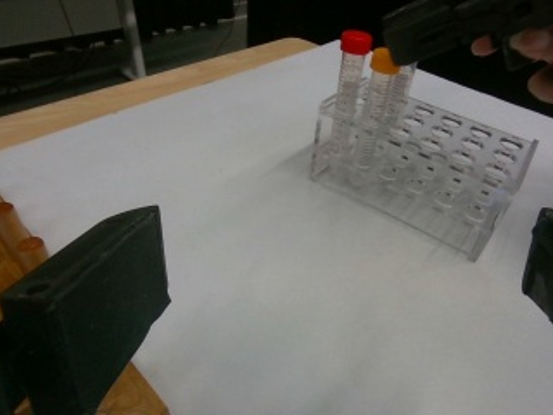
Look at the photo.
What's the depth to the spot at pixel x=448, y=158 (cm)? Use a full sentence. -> From the lens, the spot at pixel x=448, y=158 is about 25 cm away.
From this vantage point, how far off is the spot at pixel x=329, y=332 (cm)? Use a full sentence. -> The spot at pixel x=329, y=332 lies at roughly 23 cm from the camera.
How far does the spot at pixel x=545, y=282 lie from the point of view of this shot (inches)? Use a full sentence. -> The camera sees the spot at pixel x=545, y=282 at a depth of 3 in.
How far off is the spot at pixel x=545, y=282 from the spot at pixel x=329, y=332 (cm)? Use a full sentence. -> A string stretched from the spot at pixel x=329, y=332 to the spot at pixel x=545, y=282 would measure 16 cm.
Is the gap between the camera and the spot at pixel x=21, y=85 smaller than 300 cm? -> yep
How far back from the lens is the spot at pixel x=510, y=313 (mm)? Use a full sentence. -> The depth of the spot at pixel x=510, y=313 is 239 mm.
